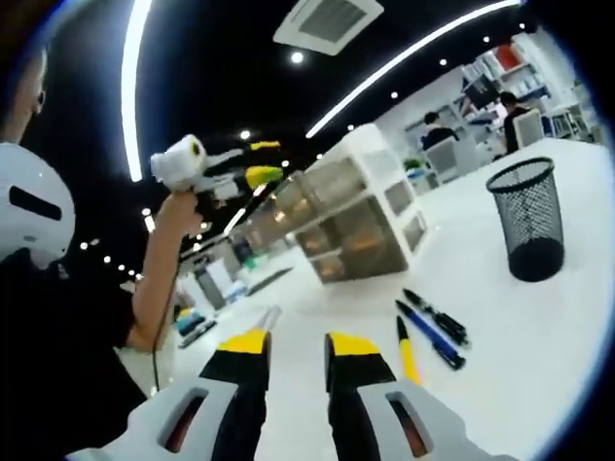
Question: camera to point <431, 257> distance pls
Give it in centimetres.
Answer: 30.0

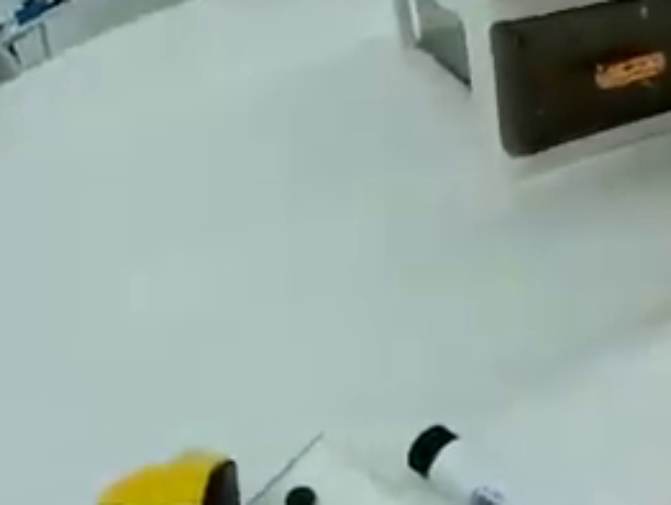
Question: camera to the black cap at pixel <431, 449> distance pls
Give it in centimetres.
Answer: 13.1

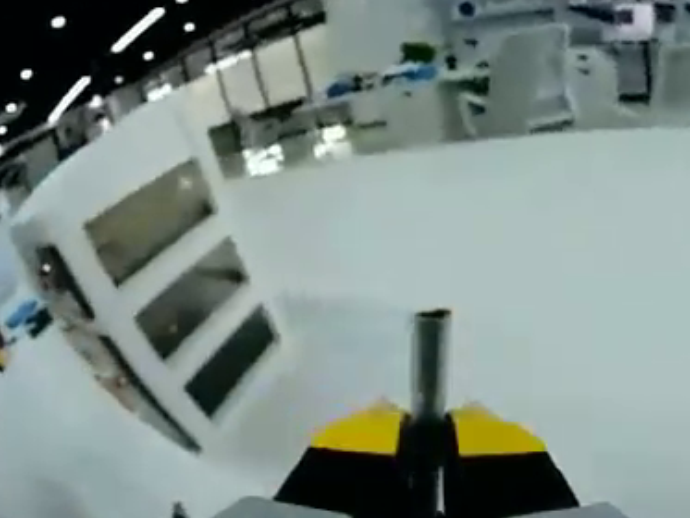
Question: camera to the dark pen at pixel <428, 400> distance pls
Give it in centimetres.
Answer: 10.0

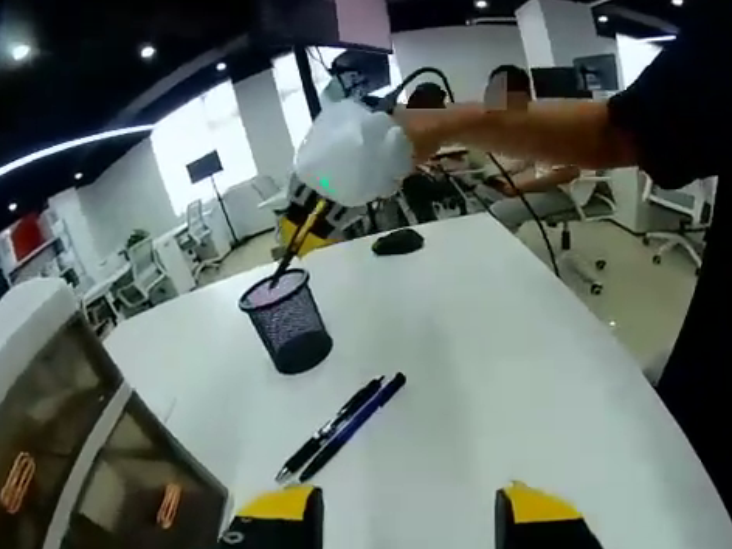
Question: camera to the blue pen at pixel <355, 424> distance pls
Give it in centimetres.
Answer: 27.0

